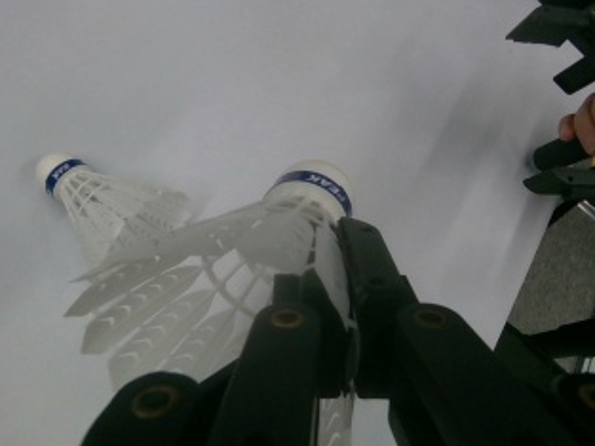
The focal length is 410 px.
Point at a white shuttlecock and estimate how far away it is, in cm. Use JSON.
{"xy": [124, 213], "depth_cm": 19.2}
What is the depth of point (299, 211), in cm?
13.1
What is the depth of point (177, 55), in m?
0.279
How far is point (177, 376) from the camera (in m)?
0.062
